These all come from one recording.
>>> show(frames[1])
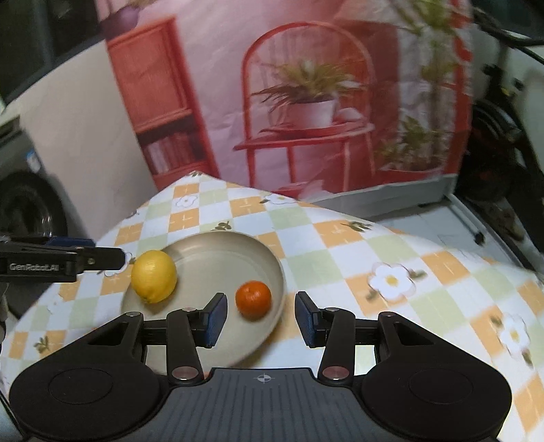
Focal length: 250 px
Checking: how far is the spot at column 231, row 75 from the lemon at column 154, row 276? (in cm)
About 58.4 centimetres.
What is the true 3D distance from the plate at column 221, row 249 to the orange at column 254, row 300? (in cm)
Best guess: 10.9 centimetres.
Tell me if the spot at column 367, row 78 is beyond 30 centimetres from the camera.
Yes.
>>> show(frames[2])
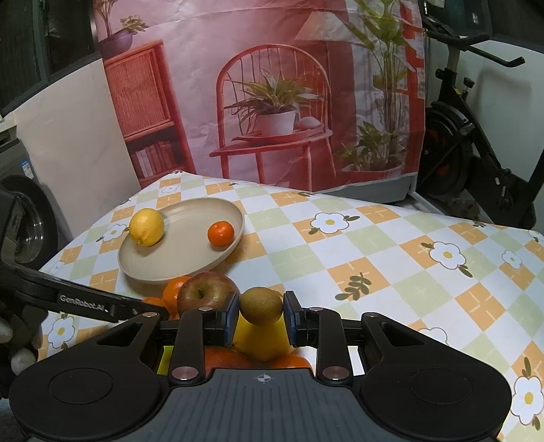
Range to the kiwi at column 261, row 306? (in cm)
I'd estimate 13.3 centimetres.
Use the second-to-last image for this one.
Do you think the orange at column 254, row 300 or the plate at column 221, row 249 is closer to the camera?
Should be the orange.
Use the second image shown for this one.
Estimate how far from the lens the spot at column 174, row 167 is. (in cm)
I'd say 83.9 centimetres.
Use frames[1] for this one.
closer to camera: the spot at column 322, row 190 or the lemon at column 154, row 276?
It's the lemon at column 154, row 276.
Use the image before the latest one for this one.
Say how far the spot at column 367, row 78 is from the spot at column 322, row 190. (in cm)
Roughly 42.6 centimetres in a straight line.
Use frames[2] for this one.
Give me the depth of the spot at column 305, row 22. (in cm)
68.6 centimetres.
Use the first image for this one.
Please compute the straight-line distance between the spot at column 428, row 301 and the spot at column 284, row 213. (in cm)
I'd say 24.8 centimetres.
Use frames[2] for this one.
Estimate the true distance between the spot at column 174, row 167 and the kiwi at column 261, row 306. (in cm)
I'd say 81.5 centimetres.
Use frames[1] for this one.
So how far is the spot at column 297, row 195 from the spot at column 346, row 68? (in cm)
I get 46.5 centimetres.
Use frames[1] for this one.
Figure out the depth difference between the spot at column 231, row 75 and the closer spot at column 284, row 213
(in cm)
21.6 centimetres more distance.
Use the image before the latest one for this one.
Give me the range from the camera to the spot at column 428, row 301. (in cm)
I'd estimate 23.9 centimetres.
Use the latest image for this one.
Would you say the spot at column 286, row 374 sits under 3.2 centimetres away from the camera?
No.
